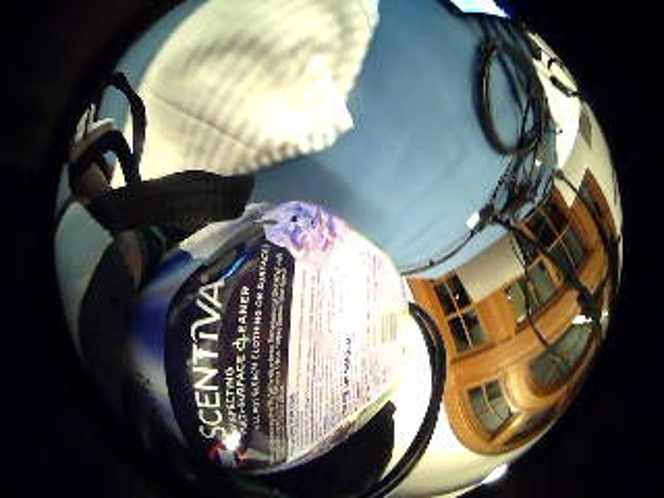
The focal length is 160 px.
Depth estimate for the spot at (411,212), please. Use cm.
Close to 17.8 cm.

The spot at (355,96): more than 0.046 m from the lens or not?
yep

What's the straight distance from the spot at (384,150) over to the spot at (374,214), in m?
Roughly 0.070 m.

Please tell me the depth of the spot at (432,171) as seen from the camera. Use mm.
Somewhere near 138 mm.

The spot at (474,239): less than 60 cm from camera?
yep

